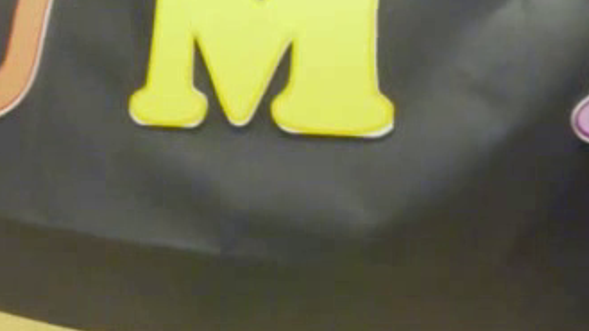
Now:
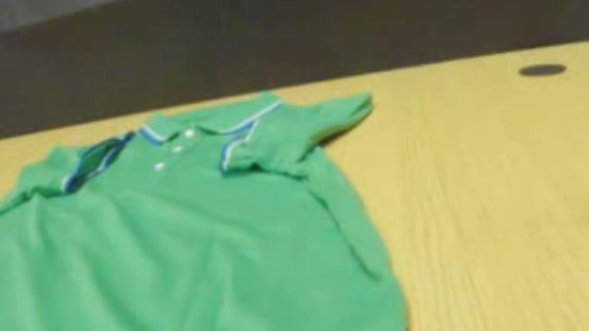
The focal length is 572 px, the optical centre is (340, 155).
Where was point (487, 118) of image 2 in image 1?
out of view
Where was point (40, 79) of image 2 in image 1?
[30, 274]
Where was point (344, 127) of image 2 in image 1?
out of view
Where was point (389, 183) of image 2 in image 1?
out of view
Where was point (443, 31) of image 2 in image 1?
out of view
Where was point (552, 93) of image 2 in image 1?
out of view
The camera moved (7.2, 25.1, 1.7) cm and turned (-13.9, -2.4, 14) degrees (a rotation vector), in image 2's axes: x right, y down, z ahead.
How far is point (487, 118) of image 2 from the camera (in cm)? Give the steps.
In image 1: out of view, so can't triangulate
Estimated depth ≈ 48.5 cm
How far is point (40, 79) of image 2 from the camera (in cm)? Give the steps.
In image 1: (30, 274)
Lens distortion: too large to triangulate
Estimated depth ≈ 79.5 cm
